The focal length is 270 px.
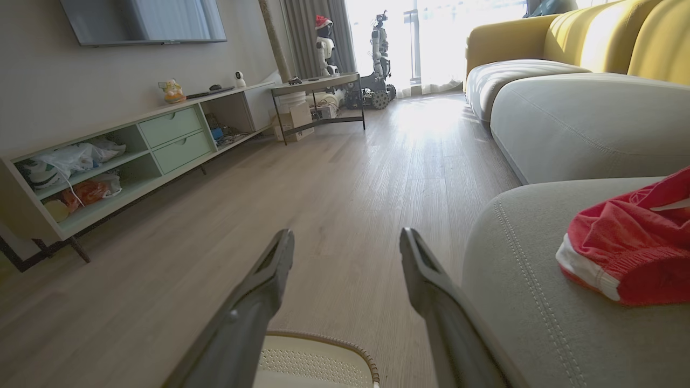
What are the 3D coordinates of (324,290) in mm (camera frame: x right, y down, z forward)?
(-56, 272, 754)

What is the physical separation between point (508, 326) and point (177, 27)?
246.7 centimetres

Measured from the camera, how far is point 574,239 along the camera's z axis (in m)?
0.26

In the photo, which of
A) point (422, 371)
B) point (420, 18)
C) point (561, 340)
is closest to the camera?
point (561, 340)

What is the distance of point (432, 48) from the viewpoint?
3.29 metres

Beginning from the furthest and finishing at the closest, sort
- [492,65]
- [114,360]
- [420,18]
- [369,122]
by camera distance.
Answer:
1. [420,18]
2. [369,122]
3. [492,65]
4. [114,360]

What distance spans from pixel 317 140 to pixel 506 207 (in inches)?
76.61

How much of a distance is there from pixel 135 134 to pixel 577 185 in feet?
5.66

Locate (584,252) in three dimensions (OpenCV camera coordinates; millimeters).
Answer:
(218, 53, 240)

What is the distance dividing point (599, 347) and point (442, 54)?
3.71 meters

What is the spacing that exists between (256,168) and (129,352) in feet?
4.33

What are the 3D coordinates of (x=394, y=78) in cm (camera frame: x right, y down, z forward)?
(66.0, -151.4, 353.0)

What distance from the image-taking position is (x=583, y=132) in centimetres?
62.4

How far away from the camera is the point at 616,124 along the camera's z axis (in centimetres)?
58.2

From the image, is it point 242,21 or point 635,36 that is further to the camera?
point 242,21

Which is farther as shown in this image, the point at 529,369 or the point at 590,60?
the point at 590,60

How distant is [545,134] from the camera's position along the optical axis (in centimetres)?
77.5

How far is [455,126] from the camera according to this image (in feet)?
6.42

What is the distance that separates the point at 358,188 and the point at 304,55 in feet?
9.12

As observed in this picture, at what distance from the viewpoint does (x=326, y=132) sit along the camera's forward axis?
8.024ft

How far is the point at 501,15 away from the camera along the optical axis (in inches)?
115.50

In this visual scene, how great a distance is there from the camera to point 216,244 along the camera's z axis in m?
1.07

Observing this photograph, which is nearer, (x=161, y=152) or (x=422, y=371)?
(x=422, y=371)
